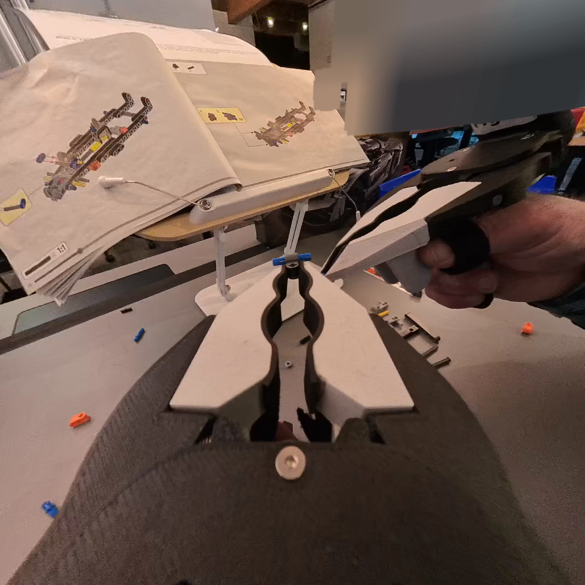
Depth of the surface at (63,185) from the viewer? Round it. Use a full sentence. From where the picture was taken, the surface at (63,185) is about 0.23 m away.
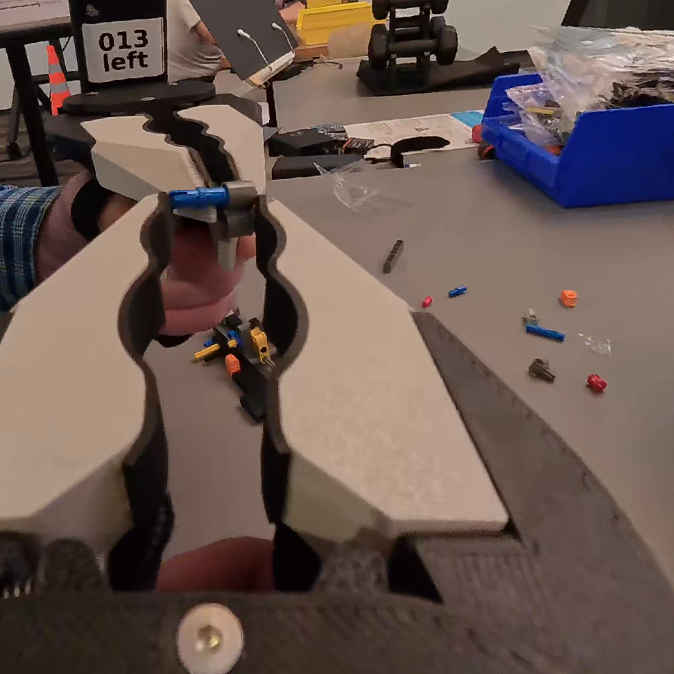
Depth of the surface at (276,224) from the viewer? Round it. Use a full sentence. From where the picture was taken, the surface at (276,224) is about 0.12 m away.
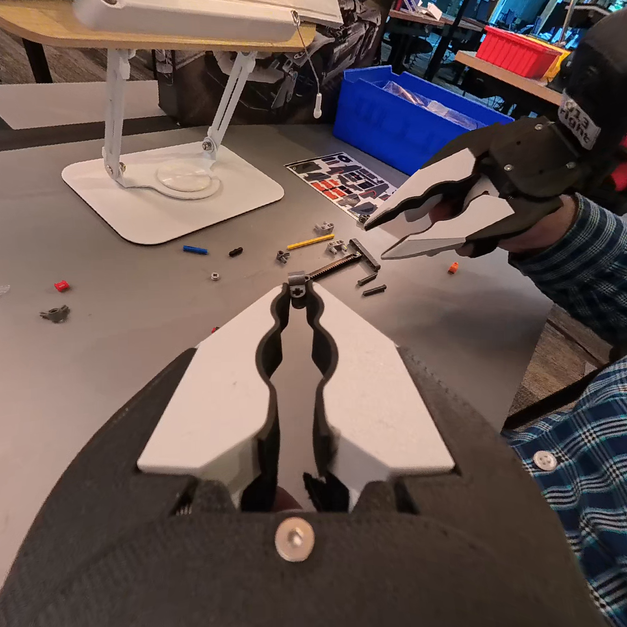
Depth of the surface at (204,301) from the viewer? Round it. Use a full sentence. From where the picture was taken, the surface at (204,301) is about 0.29 m away.
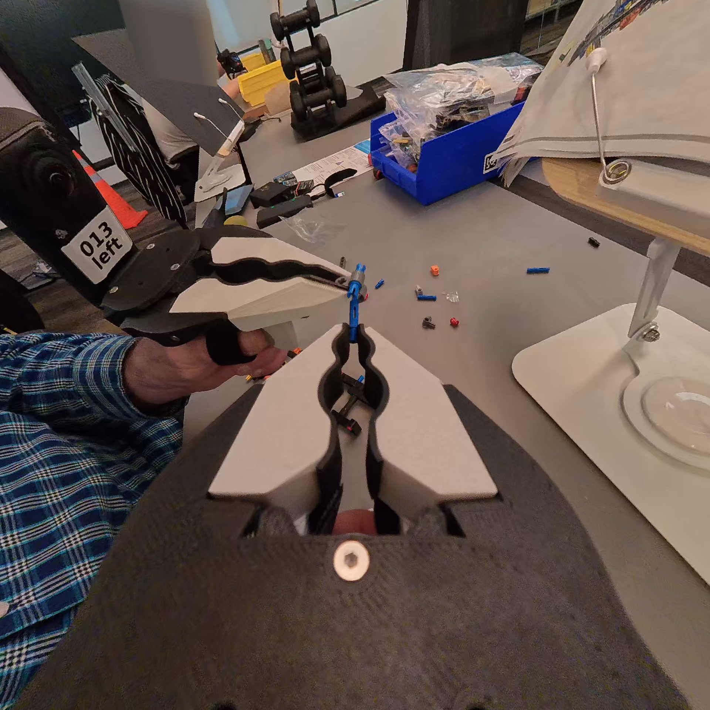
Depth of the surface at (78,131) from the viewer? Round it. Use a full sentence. From where the picture was taken, the surface at (78,131) is about 2.80 m away.
